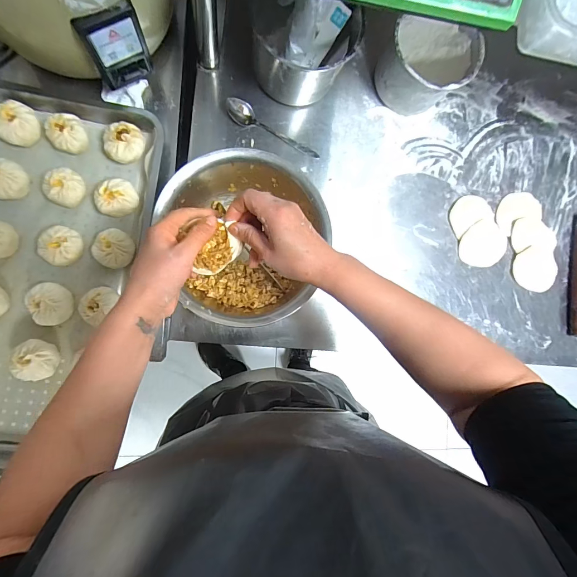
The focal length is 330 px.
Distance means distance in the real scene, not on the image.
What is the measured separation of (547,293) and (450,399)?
1.689ft

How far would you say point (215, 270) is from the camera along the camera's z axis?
39.0cm

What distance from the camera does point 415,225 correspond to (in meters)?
0.661

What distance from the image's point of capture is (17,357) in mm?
478

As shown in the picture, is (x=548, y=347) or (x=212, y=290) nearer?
(x=212, y=290)

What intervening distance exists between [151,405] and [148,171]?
996 millimetres

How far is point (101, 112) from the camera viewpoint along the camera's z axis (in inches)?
21.78

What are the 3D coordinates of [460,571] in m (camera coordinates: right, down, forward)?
(0.083, 0.137, 0.166)

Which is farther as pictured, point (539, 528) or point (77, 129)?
point (77, 129)

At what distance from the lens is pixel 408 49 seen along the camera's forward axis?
601 mm

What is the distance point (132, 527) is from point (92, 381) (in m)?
0.150

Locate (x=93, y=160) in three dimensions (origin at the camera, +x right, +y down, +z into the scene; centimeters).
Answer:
(-33.6, -22.1, 55.7)

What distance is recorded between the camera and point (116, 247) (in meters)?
0.516

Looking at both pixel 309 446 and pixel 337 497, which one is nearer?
pixel 337 497

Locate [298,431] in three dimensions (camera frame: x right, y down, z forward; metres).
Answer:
(0.008, 0.115, 0.268)

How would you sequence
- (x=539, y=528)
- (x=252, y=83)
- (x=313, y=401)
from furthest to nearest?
(x=252, y=83), (x=313, y=401), (x=539, y=528)

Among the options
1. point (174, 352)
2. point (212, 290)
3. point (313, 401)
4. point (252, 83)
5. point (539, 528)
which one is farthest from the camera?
point (174, 352)

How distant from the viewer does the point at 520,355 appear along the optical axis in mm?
693

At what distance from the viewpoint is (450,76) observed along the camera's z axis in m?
0.614

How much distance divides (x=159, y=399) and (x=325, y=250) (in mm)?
1161

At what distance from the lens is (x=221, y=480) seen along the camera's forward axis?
0.219 meters

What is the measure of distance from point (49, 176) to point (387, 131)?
602mm

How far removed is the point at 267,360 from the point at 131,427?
0.560 m
